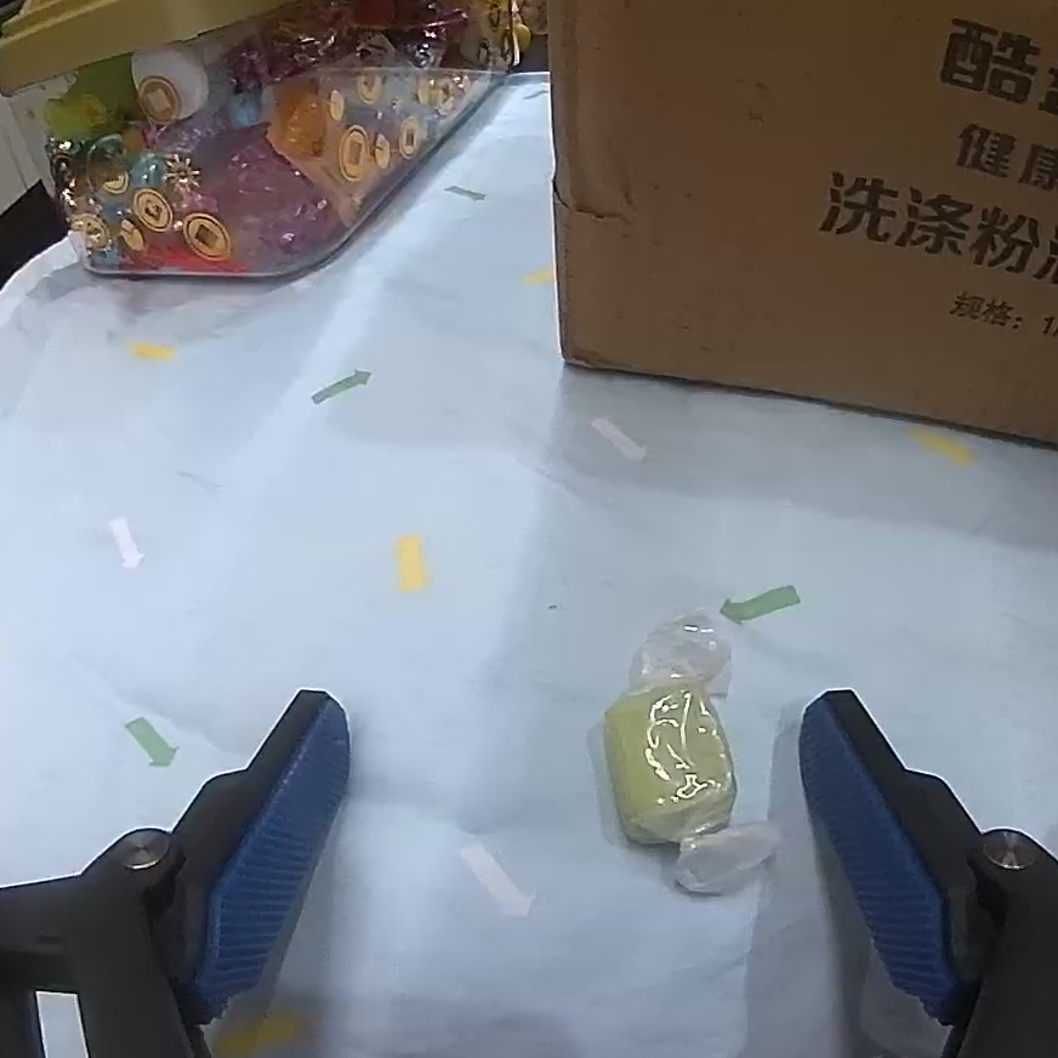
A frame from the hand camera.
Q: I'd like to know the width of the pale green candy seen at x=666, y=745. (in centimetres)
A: 1.9
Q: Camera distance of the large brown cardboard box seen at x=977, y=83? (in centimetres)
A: 9.6
